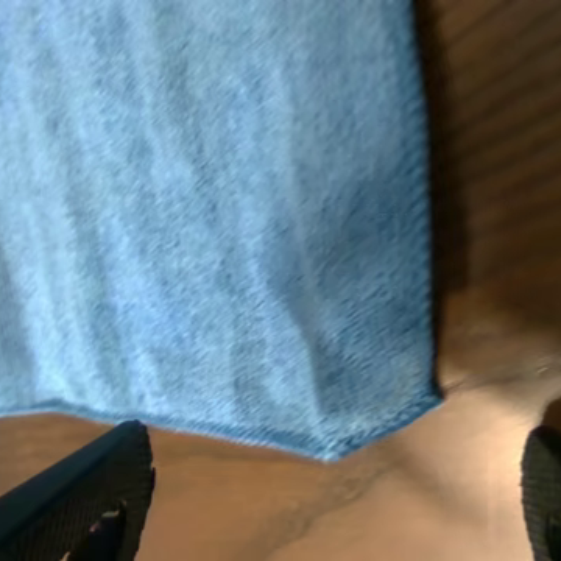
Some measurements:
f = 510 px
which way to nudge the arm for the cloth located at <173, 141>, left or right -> left
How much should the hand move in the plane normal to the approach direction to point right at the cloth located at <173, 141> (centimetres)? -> left: 4.3 cm, up: 4.8 cm
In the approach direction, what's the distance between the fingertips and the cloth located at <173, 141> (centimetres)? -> 6.6 cm
